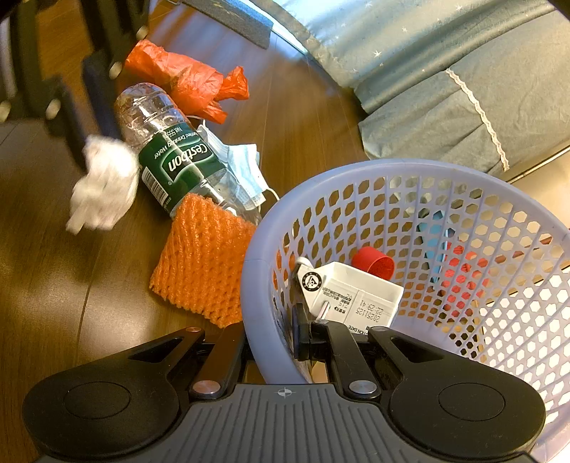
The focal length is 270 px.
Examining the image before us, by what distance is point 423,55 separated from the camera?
55.5cm

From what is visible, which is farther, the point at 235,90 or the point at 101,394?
the point at 235,90

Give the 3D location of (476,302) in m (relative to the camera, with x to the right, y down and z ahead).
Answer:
(0.170, 0.049, 0.190)

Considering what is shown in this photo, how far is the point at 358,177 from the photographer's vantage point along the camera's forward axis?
167mm

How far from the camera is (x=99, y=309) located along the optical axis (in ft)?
0.468

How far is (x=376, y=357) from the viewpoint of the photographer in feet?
0.236

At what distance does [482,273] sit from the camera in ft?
0.577

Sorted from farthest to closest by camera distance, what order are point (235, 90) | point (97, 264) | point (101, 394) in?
point (235, 90)
point (97, 264)
point (101, 394)

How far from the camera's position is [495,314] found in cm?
17.7

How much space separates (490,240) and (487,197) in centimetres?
3.8

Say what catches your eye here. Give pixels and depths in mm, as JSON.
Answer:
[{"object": "white carton", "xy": [351, 296], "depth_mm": 132}, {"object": "lavender basket", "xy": [256, 285], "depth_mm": 101}]

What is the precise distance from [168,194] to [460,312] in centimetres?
26.0

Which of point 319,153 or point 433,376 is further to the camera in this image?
point 319,153

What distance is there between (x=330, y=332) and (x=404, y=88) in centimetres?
80.6

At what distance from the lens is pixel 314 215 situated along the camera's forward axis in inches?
6.13

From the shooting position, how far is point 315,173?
0.417 meters

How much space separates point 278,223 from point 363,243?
94mm

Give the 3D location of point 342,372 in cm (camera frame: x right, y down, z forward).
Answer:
(1.4, 3.1, 6.1)
